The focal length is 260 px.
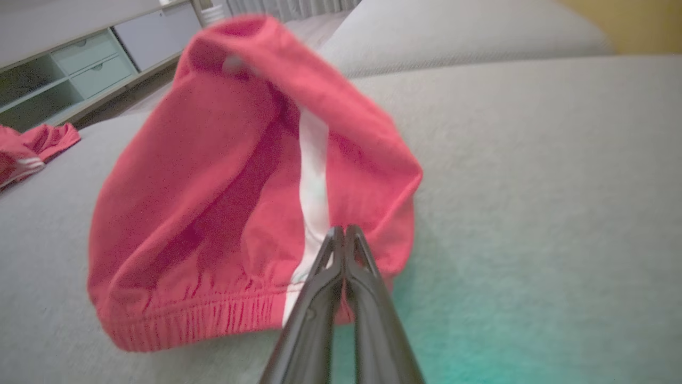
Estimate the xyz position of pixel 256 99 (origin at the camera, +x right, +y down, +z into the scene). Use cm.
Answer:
(-4.3, -5.7, 13.2)

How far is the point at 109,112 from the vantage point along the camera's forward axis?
6.032ft

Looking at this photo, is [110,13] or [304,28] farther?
[304,28]

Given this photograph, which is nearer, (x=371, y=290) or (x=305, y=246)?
(x=371, y=290)

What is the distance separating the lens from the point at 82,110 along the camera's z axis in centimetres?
158.2

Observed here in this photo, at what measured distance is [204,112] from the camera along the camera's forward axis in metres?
0.123

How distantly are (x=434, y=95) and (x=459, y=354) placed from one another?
0.212m

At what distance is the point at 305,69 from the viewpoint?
0.393ft

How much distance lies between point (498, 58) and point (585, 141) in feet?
1.110

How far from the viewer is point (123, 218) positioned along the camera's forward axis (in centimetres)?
11.4

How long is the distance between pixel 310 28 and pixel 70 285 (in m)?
3.136

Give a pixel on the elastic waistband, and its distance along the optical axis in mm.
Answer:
[213,314], 112 mm

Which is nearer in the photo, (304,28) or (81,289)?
(81,289)

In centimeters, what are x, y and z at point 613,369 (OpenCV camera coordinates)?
(9.4, 5.4, 8.5)

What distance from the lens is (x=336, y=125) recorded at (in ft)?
0.383

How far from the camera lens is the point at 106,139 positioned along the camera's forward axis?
1.125 ft

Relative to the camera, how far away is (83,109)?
1580mm

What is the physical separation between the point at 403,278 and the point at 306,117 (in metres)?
0.090
